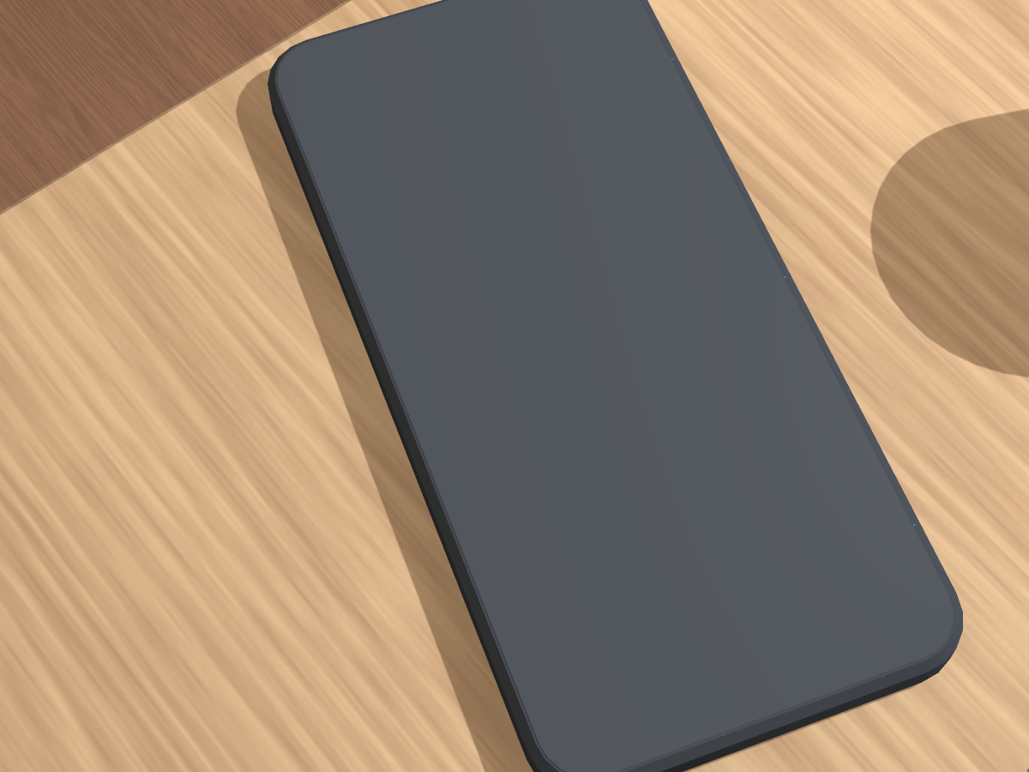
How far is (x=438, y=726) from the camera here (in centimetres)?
31.7

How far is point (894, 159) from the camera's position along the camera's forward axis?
371 mm

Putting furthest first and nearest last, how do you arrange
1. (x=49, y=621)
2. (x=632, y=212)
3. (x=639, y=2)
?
1. (x=639, y=2)
2. (x=632, y=212)
3. (x=49, y=621)

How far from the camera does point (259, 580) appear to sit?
0.329 meters

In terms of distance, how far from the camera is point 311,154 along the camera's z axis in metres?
0.360

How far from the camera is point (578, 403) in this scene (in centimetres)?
33.6

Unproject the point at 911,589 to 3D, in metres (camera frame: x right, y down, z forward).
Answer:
(0.065, 0.034, 0.320)

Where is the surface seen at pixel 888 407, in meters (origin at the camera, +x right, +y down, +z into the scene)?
(0.067, 0.004, 0.345)

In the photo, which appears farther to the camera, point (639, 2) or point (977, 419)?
point (639, 2)

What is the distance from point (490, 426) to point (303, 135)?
70 millimetres

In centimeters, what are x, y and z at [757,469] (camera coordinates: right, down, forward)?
(4.1, 1.4, 33.0)

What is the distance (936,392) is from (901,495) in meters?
0.027

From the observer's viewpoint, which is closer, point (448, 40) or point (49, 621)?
point (49, 621)

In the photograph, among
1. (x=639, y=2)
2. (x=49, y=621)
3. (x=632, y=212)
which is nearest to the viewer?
(x=49, y=621)

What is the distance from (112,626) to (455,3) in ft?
0.452

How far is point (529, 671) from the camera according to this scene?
1.027 feet

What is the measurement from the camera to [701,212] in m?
0.355

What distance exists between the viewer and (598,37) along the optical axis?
374mm

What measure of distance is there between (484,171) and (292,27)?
4.098 ft

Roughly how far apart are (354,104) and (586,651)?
0.117m

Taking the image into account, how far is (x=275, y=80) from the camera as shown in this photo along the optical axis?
369 mm

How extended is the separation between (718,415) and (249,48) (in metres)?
1.280
